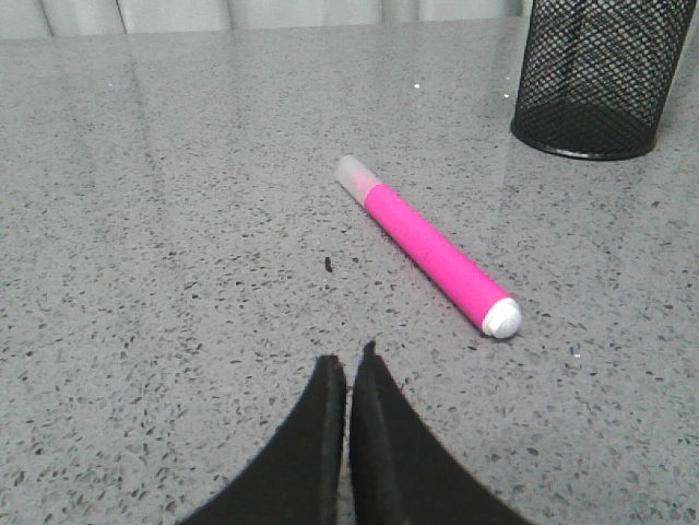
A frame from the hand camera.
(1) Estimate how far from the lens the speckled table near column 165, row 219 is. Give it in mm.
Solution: 258 millimeters
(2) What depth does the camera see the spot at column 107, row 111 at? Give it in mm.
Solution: 377 millimeters
